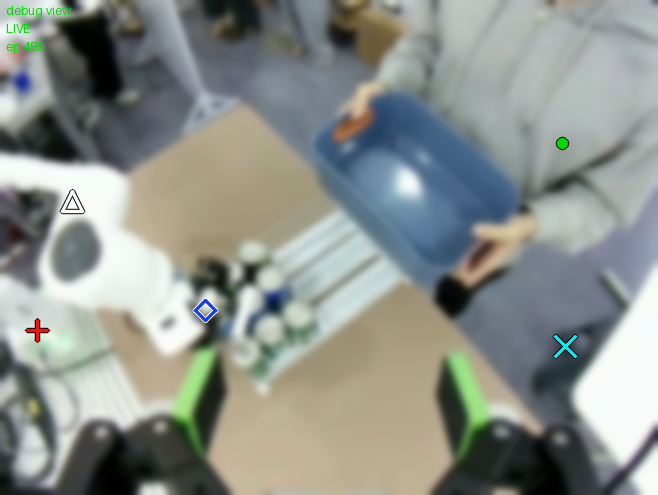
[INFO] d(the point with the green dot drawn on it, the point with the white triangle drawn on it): 26.7 inches
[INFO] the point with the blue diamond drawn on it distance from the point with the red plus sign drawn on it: 26.2 inches
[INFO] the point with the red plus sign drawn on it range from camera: 31.9 inches
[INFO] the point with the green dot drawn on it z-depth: 19.9 inches
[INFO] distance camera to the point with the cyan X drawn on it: 61.1 inches
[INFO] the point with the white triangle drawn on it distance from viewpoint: 17.4 inches
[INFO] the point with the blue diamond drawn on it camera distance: 19.6 inches
